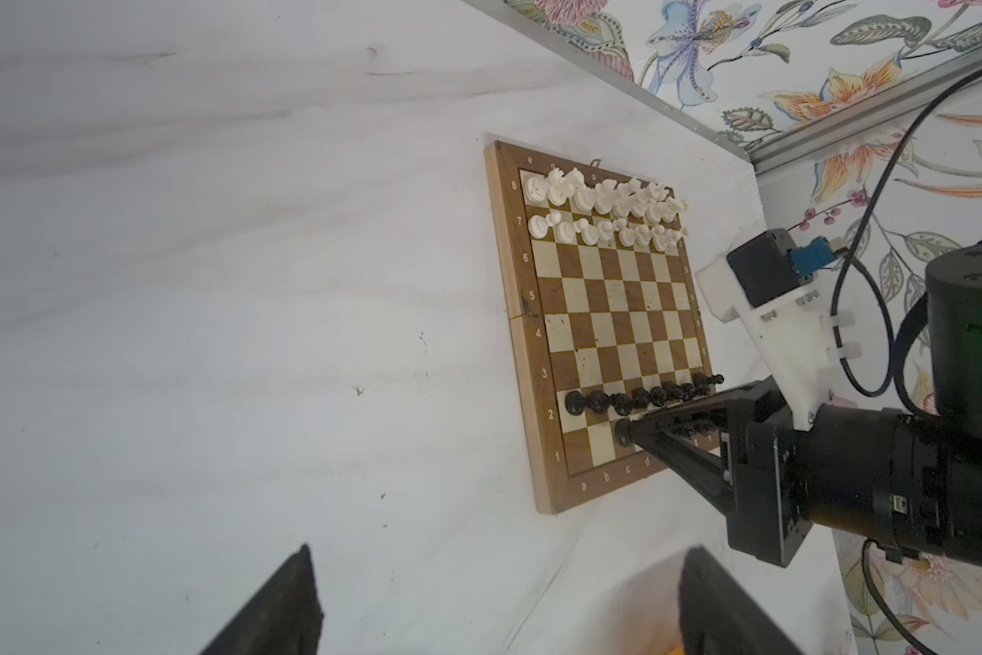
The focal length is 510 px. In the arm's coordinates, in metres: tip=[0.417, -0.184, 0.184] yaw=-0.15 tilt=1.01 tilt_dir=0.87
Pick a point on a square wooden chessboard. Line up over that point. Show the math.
Square wooden chessboard: pixel (606, 326)
Going straight down, the gripper lands at: (238, 531)
Gap right in the image ≈ 0.241 m
Gap up in the image ≈ 0.126 m
Image right, in the arm's axes = (cos(yaw), sin(yaw)) = (cos(-0.15), sin(-0.15)) = (0.989, -0.149)
Image up, in the arm's axes = (-sin(yaw), cos(yaw)) = (0.149, 0.989)
Move = gap right · image right + gap up · image up = 0.241 · (0.989, -0.149) + 0.126 · (0.149, 0.989) = (0.257, 0.089) m
Goal = tip + move = (0.417, -0.184) + (0.257, 0.089) = (0.674, -0.095) m
Length of the move = √(0.257² + 0.089²) = 0.272 m
Lined up before the move (within 0.02 m)? 0.272 ≥ 0.02, so no
